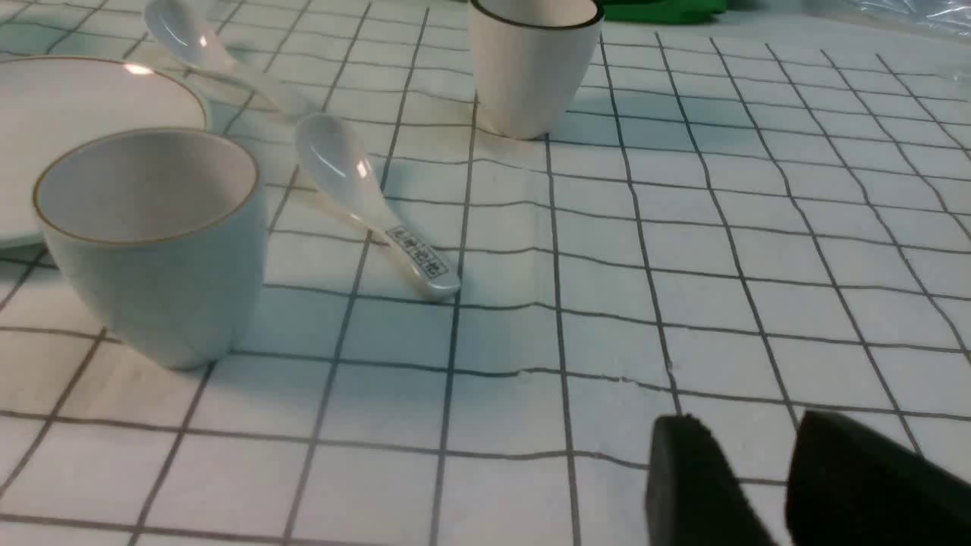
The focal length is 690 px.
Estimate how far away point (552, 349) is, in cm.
30.1
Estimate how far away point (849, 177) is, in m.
0.437
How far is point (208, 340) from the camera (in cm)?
26.1
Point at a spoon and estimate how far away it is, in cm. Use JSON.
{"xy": [197, 45], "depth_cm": 47.8}
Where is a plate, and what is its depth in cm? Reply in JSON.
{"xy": [76, 114], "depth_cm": 38.7}
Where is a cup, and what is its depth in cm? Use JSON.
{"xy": [151, 242], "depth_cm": 21.5}
